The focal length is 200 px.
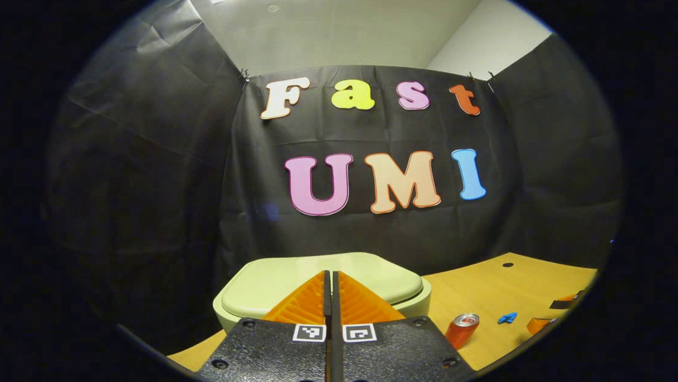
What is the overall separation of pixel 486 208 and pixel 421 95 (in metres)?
0.742

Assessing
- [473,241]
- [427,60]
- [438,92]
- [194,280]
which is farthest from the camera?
[427,60]

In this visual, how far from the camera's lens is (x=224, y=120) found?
70.8 cm

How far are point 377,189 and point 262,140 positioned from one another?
56.4 cm

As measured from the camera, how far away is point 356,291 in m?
0.118

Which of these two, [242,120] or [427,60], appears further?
[427,60]

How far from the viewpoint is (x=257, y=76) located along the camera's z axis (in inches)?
33.29

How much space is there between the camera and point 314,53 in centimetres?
152.8

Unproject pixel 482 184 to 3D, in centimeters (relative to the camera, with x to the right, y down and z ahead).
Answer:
(71.1, -3.1, 75.2)

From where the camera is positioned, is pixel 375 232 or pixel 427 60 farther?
pixel 427 60

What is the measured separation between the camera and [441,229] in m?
0.746

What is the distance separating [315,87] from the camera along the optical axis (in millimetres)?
833

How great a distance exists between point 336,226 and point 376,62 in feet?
6.852

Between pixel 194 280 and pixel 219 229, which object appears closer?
pixel 194 280

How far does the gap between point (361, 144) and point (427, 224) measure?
1.590 ft

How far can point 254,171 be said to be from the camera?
2.554 ft

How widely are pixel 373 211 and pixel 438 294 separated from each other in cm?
45.3

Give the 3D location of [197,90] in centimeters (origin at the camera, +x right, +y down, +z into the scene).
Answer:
(-53.9, -43.0, 48.3)

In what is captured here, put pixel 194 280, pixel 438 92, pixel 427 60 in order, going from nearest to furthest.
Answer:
1. pixel 194 280
2. pixel 438 92
3. pixel 427 60

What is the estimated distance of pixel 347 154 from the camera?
0.789m

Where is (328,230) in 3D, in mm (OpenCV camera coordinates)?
(-42, 183, 759)

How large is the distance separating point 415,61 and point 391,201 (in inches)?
80.67

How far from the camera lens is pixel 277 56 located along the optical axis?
1.493 metres
